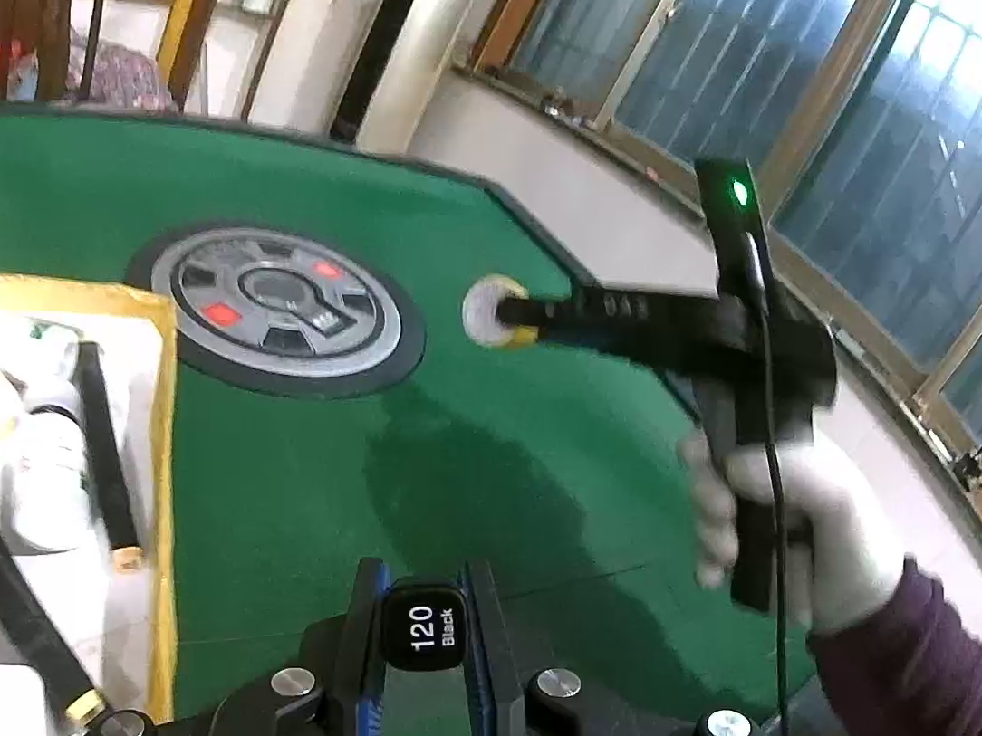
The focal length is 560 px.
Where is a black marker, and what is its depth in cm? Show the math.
Location: (424, 631)
Edge pixels: (380, 626), (467, 626)
Apparent span = 467 - 380 = 87 px
Actual span: about 1.5 cm
Depth = focal length * actual span / apparent span = 560 * 1.5 / 87 = 9.7 cm
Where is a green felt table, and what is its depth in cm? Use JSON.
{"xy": [519, 493], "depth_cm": 33.9}
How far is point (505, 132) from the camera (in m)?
1.734
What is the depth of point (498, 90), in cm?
175.6
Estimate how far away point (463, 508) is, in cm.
31.1
